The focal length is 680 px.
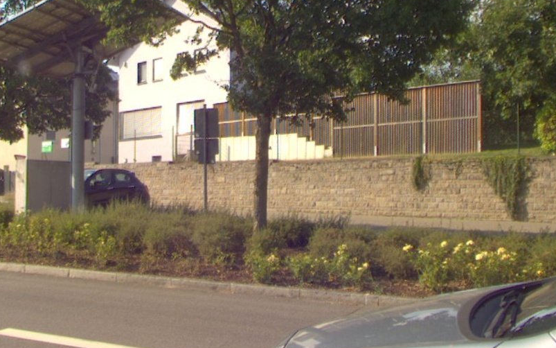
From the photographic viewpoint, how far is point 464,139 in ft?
84.9

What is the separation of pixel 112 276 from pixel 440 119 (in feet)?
61.9

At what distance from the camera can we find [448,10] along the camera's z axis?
9.66 m

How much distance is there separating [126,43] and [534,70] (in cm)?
1353

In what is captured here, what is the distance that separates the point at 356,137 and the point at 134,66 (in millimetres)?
19205

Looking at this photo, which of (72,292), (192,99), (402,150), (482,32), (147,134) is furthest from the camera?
(147,134)

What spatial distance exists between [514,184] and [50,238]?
1515 centimetres

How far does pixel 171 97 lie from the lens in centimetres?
4017

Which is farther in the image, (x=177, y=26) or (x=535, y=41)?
(x=535, y=41)

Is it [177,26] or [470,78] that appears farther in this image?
[470,78]

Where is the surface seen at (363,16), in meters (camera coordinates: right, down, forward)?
(1.14, -2.09, 9.74)

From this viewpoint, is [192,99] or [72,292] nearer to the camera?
[72,292]

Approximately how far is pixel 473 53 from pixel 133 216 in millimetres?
15492

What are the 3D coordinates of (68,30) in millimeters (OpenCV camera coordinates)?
(-4532, -2997, 14278)

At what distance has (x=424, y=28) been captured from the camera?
965cm

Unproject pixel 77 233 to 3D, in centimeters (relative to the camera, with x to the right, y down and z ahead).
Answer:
(-350, 102, 1154)

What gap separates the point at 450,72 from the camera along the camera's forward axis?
27.2m

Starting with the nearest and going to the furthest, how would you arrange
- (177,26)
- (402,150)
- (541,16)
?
(177,26)
(541,16)
(402,150)

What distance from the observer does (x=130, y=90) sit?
42785 mm

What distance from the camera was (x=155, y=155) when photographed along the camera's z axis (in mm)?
41064

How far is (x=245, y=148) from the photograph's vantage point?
109 ft

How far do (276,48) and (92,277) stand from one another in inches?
174

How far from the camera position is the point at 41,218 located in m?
12.8
